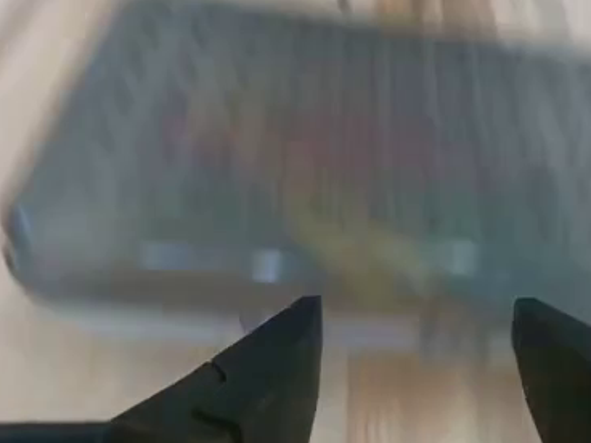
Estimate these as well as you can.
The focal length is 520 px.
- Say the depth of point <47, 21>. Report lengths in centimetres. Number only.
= 28.8
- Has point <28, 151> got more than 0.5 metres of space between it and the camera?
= no
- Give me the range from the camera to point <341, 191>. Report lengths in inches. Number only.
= 6.1
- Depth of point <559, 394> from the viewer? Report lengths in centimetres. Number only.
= 7.9
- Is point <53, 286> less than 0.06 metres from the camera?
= no
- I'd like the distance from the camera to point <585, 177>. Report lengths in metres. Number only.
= 0.163
